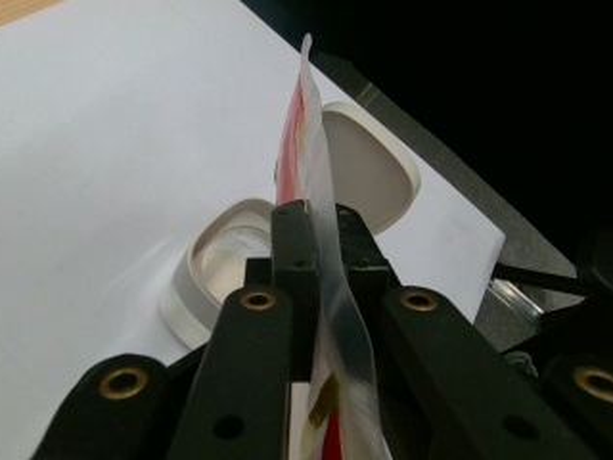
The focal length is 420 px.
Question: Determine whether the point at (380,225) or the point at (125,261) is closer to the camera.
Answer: Closer: the point at (380,225)

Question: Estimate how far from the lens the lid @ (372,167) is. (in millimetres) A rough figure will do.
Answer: That's 214 millimetres.

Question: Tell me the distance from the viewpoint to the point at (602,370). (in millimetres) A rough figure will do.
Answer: Close to 65 millimetres.

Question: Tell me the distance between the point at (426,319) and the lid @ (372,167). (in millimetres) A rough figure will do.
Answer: It's about 150 millimetres.

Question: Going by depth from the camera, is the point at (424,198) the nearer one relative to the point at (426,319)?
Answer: No.

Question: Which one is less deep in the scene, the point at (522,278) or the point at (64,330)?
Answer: The point at (64,330) is in front.

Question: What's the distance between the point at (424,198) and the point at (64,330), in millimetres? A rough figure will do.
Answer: Around 368 millimetres, point to point.

